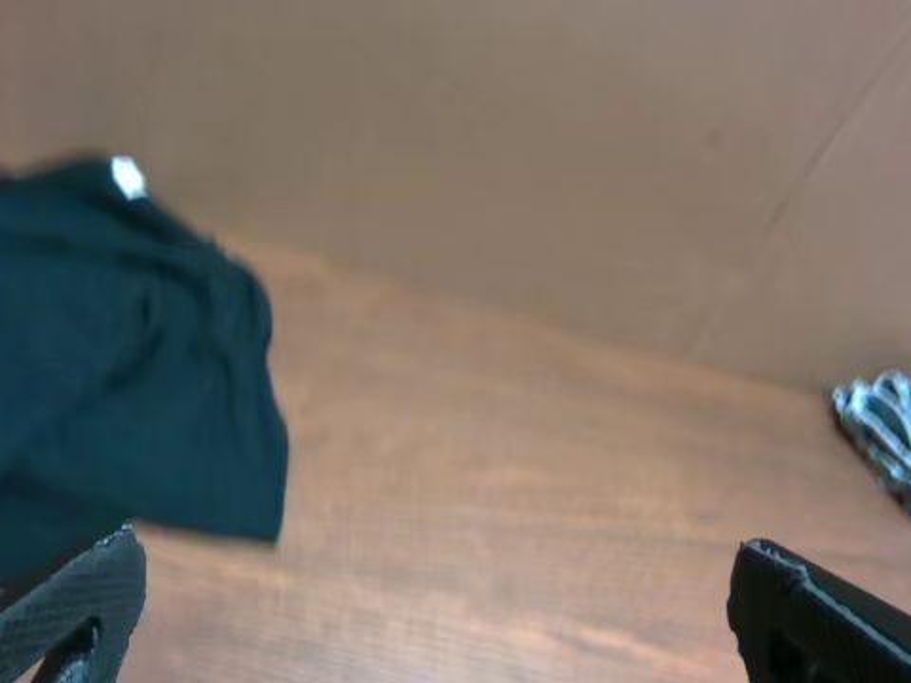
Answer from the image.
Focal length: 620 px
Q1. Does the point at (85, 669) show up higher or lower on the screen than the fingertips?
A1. lower

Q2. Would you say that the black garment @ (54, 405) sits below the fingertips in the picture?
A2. no

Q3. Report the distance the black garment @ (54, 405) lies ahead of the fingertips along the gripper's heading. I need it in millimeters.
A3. 219 millimeters

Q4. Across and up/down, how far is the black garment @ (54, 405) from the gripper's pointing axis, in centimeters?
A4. left: 21.6 centimeters and down: 10.9 centimeters

